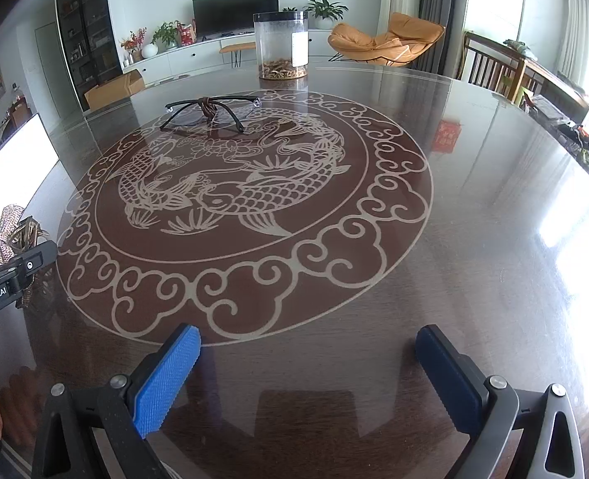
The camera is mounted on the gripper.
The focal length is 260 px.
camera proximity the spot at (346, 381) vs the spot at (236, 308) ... spot at (346, 381)
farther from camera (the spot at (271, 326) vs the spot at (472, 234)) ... spot at (472, 234)
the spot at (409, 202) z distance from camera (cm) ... 17
